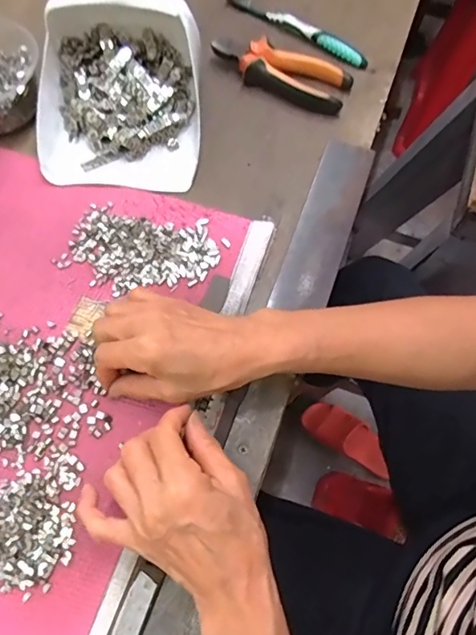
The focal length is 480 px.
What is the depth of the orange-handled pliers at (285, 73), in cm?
51.2
